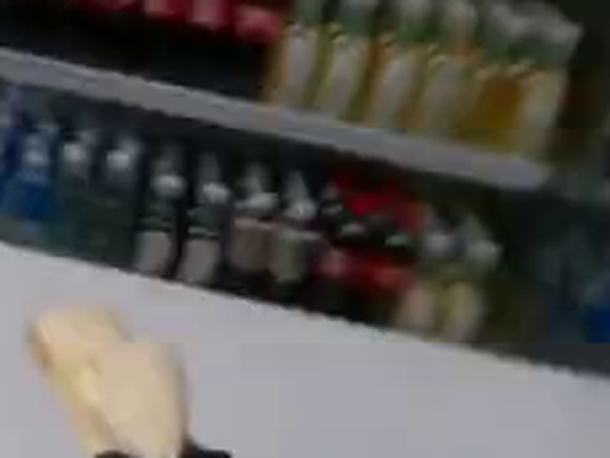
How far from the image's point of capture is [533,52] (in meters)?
1.379

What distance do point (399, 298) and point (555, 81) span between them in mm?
390

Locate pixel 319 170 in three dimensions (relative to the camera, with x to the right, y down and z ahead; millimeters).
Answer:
(17, -99, 1536)

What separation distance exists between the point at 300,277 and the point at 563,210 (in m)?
0.389

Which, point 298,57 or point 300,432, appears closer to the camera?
point 300,432

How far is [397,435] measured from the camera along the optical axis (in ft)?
1.737

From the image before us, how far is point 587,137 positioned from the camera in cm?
134.2

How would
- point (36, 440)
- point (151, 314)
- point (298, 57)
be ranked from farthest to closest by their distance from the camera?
1. point (298, 57)
2. point (151, 314)
3. point (36, 440)

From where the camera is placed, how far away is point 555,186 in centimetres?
139.5

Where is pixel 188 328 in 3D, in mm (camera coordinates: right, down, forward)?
(-76, 64, 566)

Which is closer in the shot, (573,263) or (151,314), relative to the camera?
(151,314)

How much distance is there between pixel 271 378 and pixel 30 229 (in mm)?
894

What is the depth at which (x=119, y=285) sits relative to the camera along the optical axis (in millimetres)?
591

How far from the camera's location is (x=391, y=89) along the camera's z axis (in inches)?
53.23

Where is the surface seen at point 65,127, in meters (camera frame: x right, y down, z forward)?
(-0.402, -0.172, 1.443)

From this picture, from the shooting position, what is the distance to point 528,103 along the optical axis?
54.49 inches

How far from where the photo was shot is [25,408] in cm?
44.3

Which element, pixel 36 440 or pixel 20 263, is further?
pixel 20 263

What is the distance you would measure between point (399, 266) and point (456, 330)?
14.1 centimetres

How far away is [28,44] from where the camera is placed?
4.165ft

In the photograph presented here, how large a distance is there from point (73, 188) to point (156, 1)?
305 mm

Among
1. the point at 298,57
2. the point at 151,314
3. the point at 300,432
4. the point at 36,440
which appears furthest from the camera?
the point at 298,57

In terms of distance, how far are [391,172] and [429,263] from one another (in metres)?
0.197
